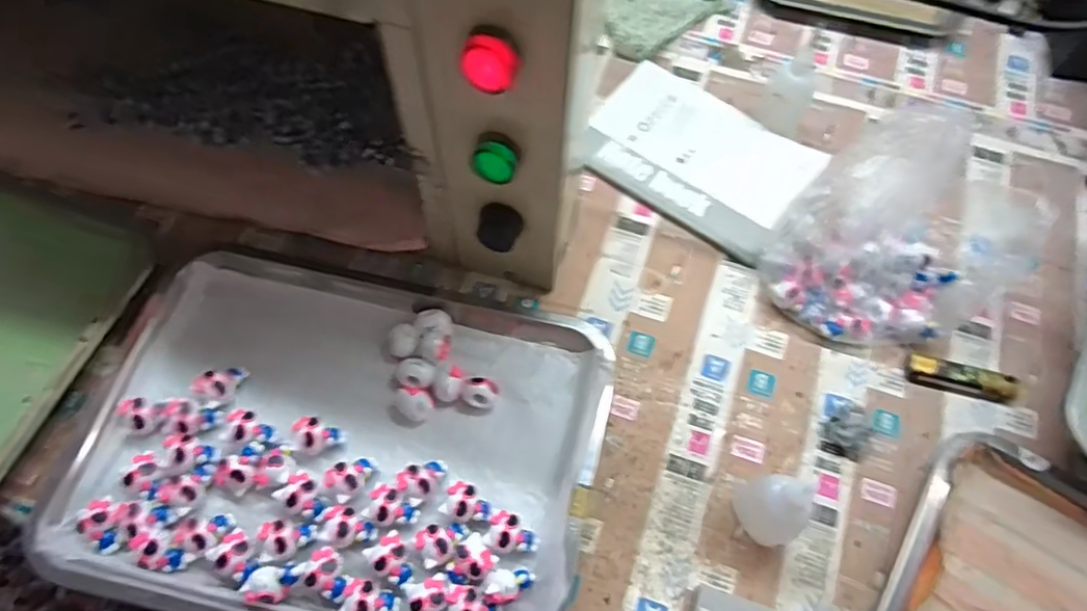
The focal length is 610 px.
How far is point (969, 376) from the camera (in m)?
0.461
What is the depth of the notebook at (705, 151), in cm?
54.5
